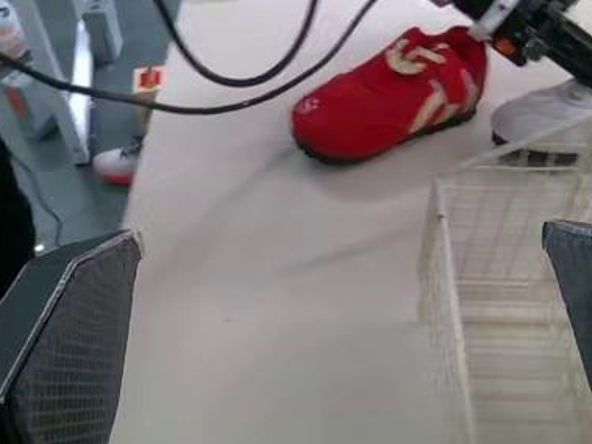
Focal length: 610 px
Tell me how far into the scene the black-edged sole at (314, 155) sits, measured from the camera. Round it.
43cm

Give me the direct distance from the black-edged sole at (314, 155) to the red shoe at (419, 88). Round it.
9cm

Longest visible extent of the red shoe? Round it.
15cm

